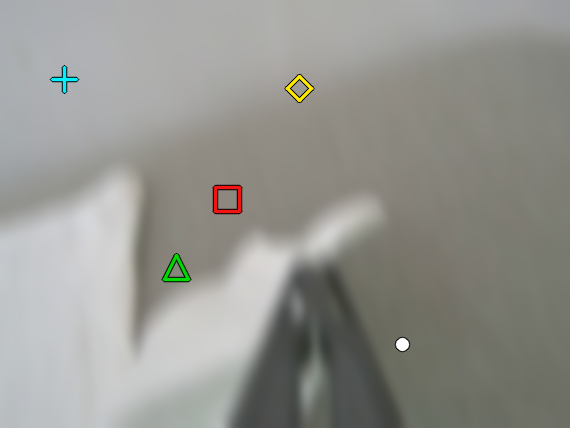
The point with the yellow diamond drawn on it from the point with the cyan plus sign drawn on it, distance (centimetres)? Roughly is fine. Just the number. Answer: 21
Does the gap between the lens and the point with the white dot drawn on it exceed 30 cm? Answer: No
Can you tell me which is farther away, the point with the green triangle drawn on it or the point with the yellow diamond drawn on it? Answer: point with the yellow diamond drawn on it
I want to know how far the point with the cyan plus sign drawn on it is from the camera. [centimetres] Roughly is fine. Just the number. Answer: 31
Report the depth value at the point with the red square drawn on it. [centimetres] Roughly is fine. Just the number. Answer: 23
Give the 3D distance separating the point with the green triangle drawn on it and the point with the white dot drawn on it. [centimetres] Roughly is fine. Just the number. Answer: 13
